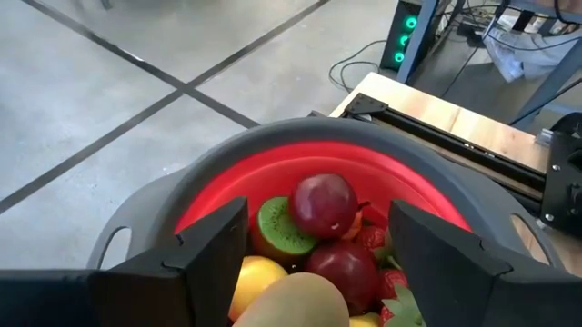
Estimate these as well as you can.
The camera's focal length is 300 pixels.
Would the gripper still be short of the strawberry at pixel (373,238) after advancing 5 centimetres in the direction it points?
Yes.

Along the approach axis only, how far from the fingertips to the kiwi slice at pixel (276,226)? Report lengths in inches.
3.1 inches.

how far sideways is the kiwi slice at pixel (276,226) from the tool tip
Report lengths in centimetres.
Left: 2.1 centimetres.

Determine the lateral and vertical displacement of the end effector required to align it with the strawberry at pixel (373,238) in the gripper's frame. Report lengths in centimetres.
Right: 4.5 centimetres, down: 6.0 centimetres.

